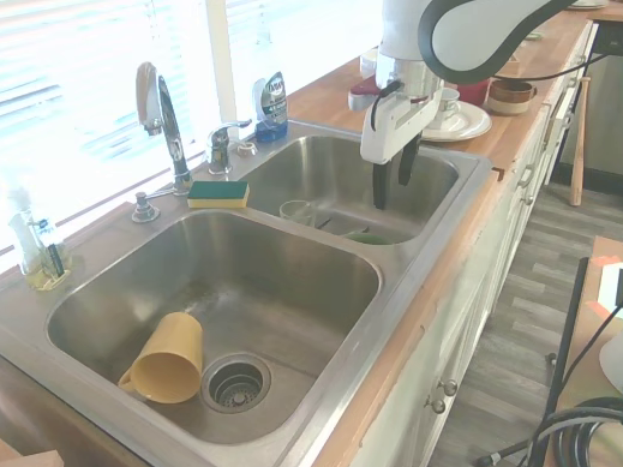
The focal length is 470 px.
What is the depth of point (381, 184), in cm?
69.3
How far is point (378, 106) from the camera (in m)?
0.592
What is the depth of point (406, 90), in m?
0.620
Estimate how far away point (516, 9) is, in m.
0.454
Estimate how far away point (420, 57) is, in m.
0.596
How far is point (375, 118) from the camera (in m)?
0.595
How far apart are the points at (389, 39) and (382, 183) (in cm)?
19.8
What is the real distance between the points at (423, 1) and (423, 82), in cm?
9.7
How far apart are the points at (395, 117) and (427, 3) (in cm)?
13.7
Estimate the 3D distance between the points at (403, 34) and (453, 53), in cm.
12.0
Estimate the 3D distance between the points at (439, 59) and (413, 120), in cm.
17.7
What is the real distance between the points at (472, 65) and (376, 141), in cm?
15.9
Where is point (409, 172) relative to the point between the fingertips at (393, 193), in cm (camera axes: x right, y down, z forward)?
2.9, -3.6, 1.1
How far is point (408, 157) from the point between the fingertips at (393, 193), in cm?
6.3
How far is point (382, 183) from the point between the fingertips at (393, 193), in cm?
7.2
